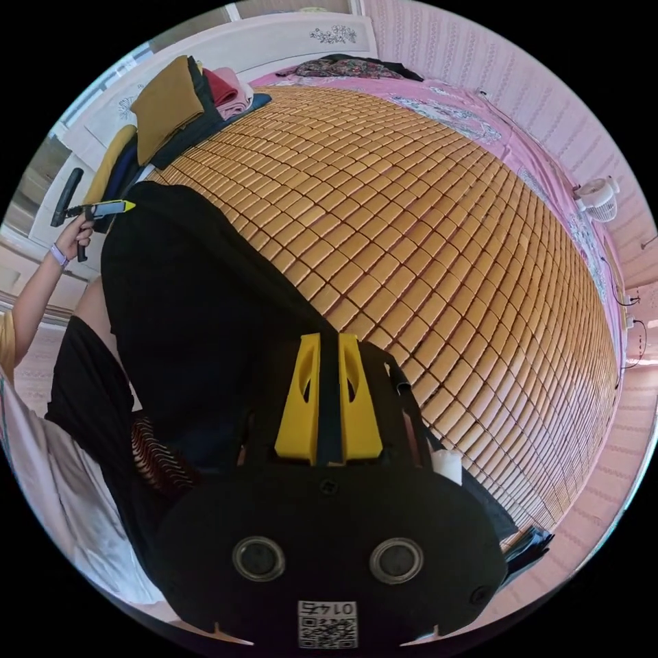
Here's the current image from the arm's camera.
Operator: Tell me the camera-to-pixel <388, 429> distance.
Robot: 6.4 cm
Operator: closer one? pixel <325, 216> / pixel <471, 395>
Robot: pixel <471, 395>
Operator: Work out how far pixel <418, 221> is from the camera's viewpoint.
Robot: 22.9 cm
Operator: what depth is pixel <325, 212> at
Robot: 23.6 cm
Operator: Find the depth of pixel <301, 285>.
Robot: 22.1 cm
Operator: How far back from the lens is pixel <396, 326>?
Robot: 21.0 cm
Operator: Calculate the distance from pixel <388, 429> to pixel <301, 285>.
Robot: 19.1 cm
